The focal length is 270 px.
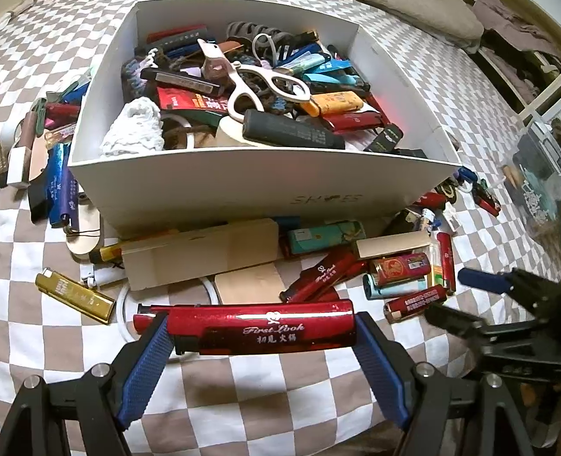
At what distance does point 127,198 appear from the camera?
148 mm

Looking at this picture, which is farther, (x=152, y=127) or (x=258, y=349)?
(x=152, y=127)

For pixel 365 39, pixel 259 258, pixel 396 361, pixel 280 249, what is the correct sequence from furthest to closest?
pixel 365 39 > pixel 280 249 > pixel 259 258 > pixel 396 361

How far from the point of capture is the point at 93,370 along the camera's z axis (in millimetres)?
61

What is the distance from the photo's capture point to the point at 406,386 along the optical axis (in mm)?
63

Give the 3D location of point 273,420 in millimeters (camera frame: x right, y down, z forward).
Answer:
(-3, 152, 171)

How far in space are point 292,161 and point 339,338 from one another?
10.2 centimetres

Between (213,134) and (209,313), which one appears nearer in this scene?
(209,313)

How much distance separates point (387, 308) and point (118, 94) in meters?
0.33

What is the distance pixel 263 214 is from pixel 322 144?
0.07 m

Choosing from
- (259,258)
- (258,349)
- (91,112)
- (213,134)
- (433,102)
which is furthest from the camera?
(433,102)

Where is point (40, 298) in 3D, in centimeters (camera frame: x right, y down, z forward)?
(-19.9, 5.6, 14.7)

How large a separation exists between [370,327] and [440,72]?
2.896ft

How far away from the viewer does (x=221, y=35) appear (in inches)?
10.90

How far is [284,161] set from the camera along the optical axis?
0.15 m

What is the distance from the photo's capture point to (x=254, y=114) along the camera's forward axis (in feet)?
0.56

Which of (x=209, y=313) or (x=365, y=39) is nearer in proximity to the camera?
(x=209, y=313)

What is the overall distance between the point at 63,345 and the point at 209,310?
6.08 inches

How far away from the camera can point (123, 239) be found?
0.19 metres

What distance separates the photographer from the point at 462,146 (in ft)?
1.46

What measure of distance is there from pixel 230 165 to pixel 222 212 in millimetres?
62

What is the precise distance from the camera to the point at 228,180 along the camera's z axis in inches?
6.31

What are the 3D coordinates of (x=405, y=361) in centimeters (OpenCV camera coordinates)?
(4.3, 4.3, 7.3)
